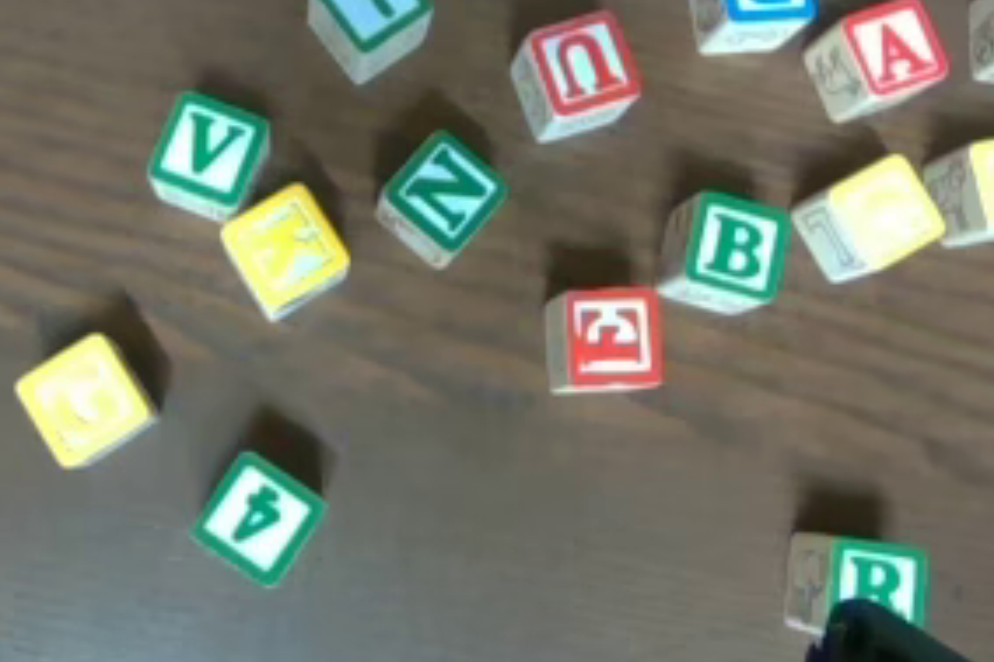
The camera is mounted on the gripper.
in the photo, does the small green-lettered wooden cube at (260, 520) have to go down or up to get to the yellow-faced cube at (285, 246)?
up

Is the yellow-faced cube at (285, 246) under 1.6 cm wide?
no

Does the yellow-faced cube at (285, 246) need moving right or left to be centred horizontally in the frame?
right

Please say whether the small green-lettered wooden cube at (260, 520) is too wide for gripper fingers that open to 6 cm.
no

